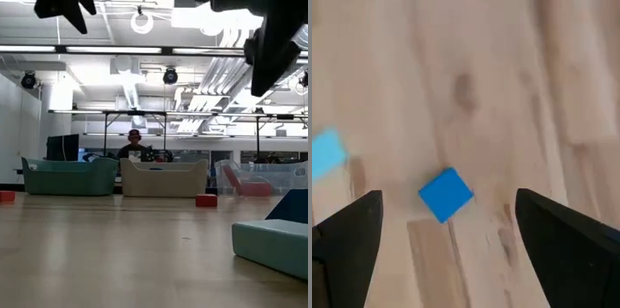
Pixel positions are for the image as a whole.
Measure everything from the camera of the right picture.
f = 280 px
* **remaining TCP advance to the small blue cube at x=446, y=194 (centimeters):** 10.6
